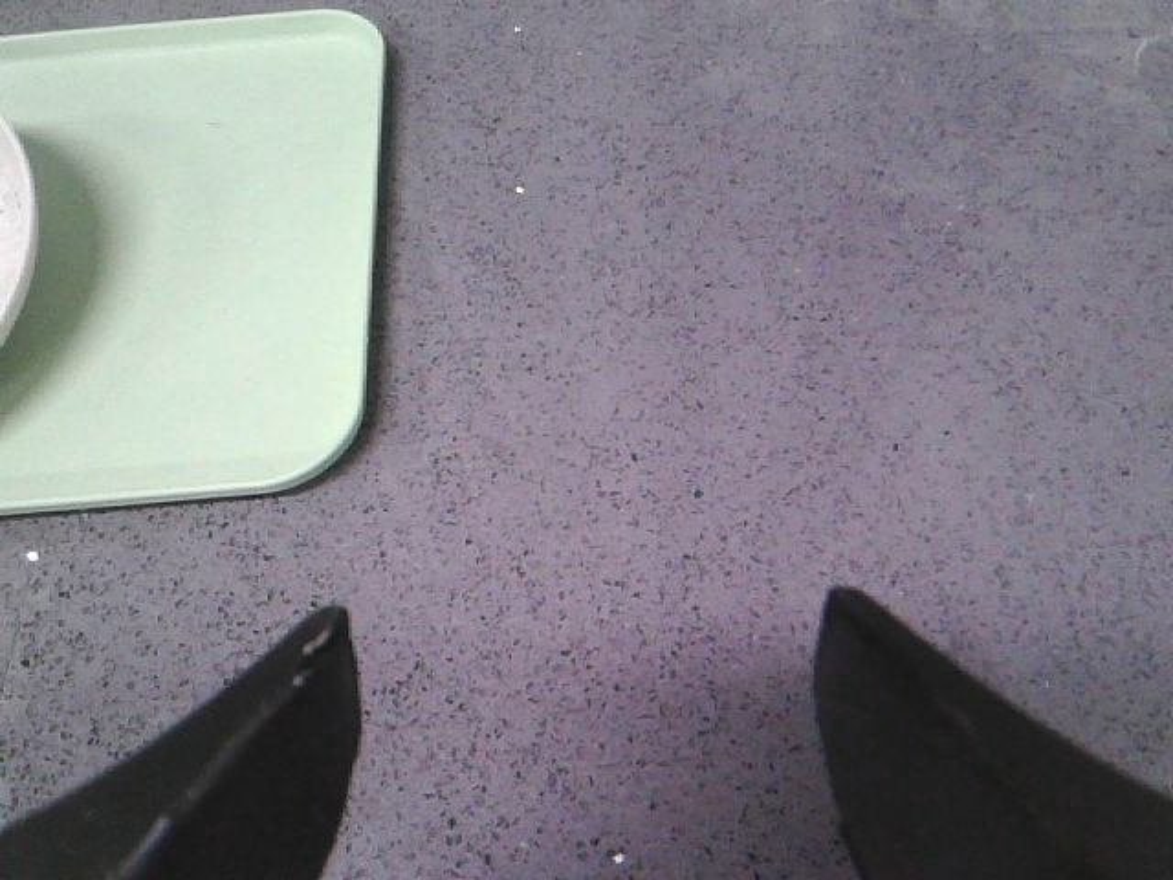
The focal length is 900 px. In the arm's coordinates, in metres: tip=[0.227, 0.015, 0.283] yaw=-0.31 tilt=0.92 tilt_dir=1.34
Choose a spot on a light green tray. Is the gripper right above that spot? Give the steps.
Light green tray: at (186, 352)
Going straight down, the gripper lands at: (666, 845)
Offset right in the picture: about -0.180 m
Offset up in the picture: about 0.181 m
Picture right, in the arm's axes = (cos(yaw), sin(yaw)) = (cos(-0.31), sin(-0.31)) = (0.952, -0.305)
Picture up, in the arm's axes = (-sin(yaw), cos(yaw)) = (0.305, 0.952)
Move = offset right * picture right + offset up * picture up = -0.180 * (0.952, -0.305) + 0.181 * (0.305, 0.952) = (-0.116, 0.227) m
Goal = tip + move = (0.227, 0.015) + (-0.116, 0.227) = (0.111, 0.242) m
Distance to move = sqrt((-0.116)^2 + 0.227^2) = 0.255 m
Lined up (within 0.02 m)? 0.255 >= 0.02, so no
